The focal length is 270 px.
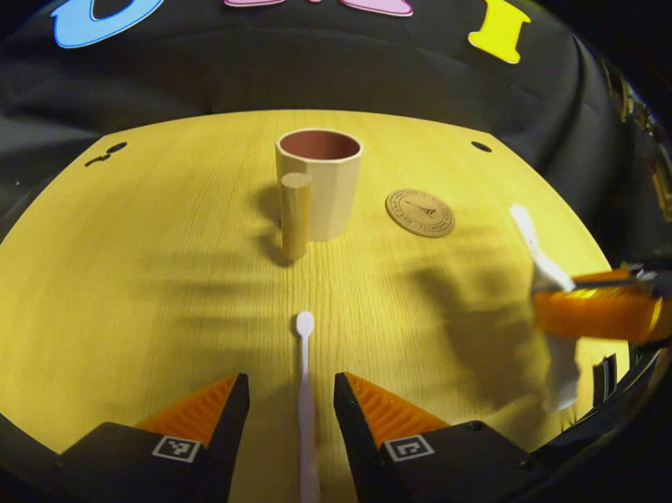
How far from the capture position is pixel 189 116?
487mm

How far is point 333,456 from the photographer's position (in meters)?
0.135

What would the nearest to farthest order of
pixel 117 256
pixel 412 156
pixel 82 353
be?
pixel 82 353
pixel 117 256
pixel 412 156

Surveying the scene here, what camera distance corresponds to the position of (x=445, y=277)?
25.8cm

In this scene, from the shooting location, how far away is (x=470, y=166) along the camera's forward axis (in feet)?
1.454

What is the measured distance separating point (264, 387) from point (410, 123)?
64.7 cm

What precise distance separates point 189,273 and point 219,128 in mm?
389

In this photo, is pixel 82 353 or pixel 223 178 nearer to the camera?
pixel 82 353

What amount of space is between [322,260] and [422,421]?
18.8 cm

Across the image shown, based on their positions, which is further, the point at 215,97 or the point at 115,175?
the point at 215,97

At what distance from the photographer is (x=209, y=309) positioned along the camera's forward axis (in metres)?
0.199

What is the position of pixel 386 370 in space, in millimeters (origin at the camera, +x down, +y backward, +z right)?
(104, -187, 43)

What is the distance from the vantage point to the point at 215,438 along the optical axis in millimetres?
66

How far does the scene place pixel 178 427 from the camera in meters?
0.067

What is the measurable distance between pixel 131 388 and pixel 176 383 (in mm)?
44

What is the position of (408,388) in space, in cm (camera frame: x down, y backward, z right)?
(12.0, -17.9, 6.2)

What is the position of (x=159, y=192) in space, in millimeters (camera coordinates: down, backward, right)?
(-95, -293, -233)

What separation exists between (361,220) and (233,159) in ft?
0.745

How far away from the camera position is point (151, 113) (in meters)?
0.434

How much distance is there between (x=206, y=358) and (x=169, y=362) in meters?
0.032

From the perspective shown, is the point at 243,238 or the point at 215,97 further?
the point at 215,97

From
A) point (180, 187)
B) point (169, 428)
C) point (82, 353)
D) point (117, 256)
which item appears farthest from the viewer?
point (180, 187)

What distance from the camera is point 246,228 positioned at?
267mm
